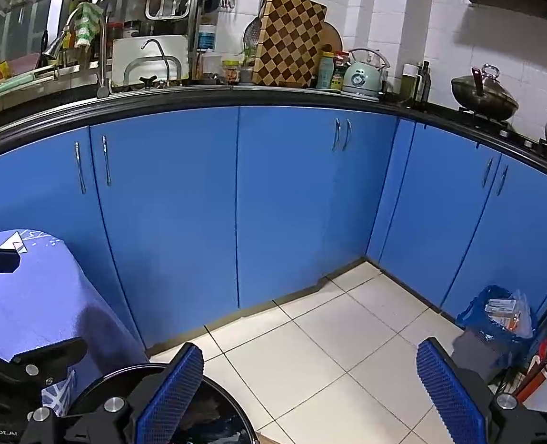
How far are point (67, 285) and point (434, 158) from each other?
A. 0.614 m
B. 0.327 m
C. 2.165 m
D. 1.153 m
D.
Compute the depth of point (434, 158) in camera coordinates.
A. 0.981 m
B. 0.203 m
C. 0.446 m
D. 2.154 m
A.
Is point (340, 21) nearer to the camera than point (442, 171), or the other way round?
A. point (340, 21)
B. point (442, 171)
B.
In the actual world, point (174, 163) is how far from point (443, 267)?
A. 0.657 m
B. 1.043 m
B.
Could you estimate how far point (443, 267) is from the camera?
A. 1.031 m
B. 0.293 m
C. 0.550 m
A.
how far away is point (174, 163) from the camera in this shot
A. 0.673 m
B. 1.352 m
C. 2.719 m
A.
Camera-to-point (332, 277) range?
A. 1.302 m
B. 0.903 m
A.
Estimate depth: point (67, 285).
A. 1.032 m
B. 0.553 m
C. 0.296 m
D. 1.928 m
C.
